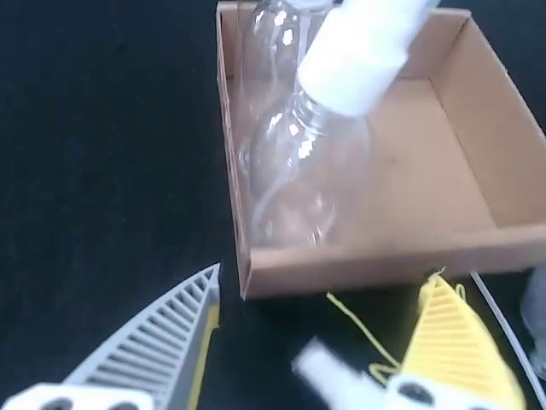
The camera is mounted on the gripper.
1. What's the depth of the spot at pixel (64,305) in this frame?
approximately 180 mm
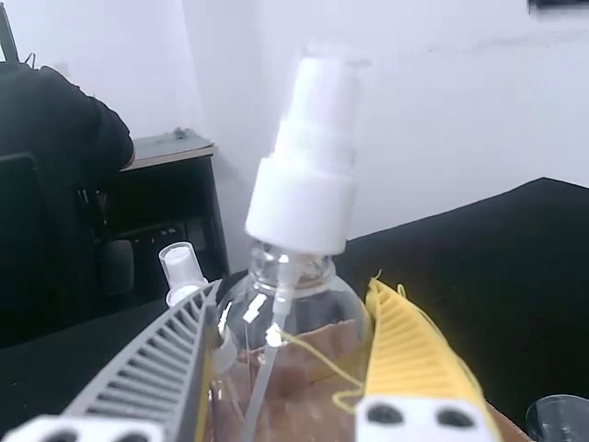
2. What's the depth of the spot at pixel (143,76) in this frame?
approximately 1617 mm
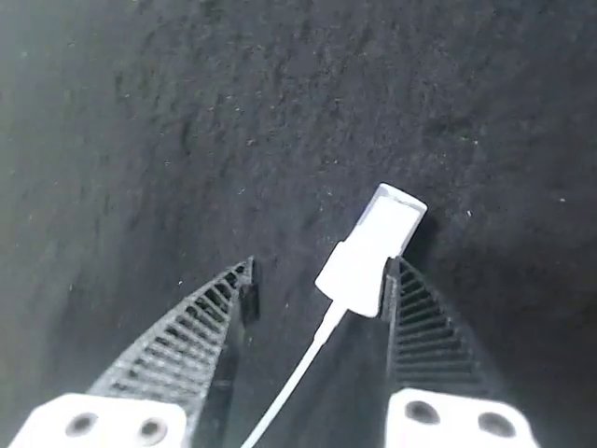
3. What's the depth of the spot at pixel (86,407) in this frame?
approximately 79 mm
